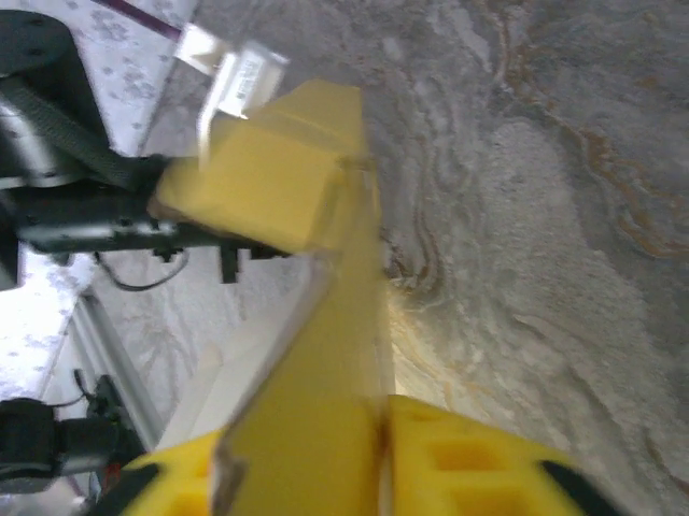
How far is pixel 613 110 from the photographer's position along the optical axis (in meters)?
0.23

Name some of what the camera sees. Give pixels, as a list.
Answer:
- yellow panel (313,376)

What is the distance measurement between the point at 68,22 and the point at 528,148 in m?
0.64

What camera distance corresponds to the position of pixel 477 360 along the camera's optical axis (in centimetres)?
25.7

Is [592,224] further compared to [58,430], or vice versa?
[58,430]

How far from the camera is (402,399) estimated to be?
3.46 inches

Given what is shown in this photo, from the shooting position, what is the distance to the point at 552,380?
22.8 centimetres

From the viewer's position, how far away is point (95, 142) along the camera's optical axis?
20.2cm

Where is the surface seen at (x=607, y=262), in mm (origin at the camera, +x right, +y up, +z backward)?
(139, -2, -222)

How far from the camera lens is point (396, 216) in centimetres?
31.9

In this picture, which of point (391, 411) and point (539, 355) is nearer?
point (391, 411)

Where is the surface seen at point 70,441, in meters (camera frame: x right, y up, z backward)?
(-0.309, -0.206, -0.467)

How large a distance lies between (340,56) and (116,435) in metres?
0.50

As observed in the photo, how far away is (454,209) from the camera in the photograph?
0.944 feet

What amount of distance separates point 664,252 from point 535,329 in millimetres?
74

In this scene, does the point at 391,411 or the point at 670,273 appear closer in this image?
the point at 391,411

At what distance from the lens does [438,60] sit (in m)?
0.32

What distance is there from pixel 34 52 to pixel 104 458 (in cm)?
47.6
